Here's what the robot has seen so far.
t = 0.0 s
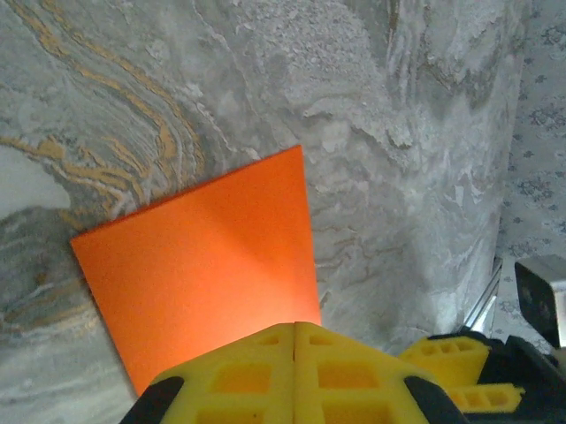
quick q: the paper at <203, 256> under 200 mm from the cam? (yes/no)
Yes
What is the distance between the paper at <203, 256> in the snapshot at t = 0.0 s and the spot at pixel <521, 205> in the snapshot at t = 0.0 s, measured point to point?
Roughly 622 mm in a straight line.
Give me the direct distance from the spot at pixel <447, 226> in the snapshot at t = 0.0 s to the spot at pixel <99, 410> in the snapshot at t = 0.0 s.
I get 324 mm.
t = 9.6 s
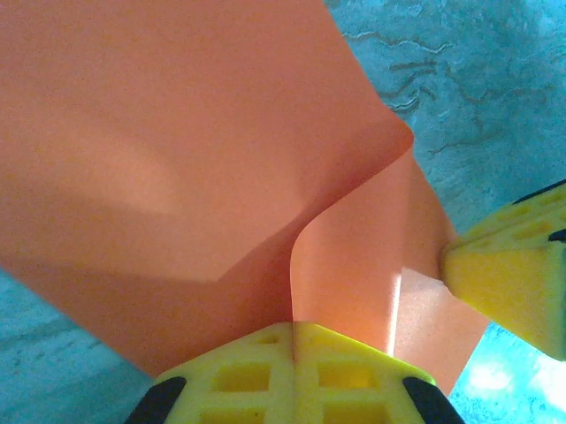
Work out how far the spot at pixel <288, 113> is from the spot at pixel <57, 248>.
Around 62 mm.
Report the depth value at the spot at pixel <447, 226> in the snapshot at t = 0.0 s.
About 342 mm.
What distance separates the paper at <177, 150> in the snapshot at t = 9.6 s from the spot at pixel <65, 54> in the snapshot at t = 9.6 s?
Around 28 mm, point to point.
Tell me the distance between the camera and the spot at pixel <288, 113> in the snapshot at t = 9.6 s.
About 92 mm from the camera.
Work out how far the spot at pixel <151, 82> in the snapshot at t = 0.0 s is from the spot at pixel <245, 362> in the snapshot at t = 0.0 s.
Close to 81 mm.
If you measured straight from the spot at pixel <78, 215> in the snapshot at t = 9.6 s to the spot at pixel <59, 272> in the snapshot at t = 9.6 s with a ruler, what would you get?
roughly 12 mm
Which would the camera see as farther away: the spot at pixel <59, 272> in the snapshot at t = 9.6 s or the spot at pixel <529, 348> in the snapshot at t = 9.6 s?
the spot at pixel <529, 348> in the snapshot at t = 9.6 s
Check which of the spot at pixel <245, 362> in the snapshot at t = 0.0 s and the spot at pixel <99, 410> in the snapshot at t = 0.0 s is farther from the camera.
Looks like the spot at pixel <99, 410> in the snapshot at t = 0.0 s.
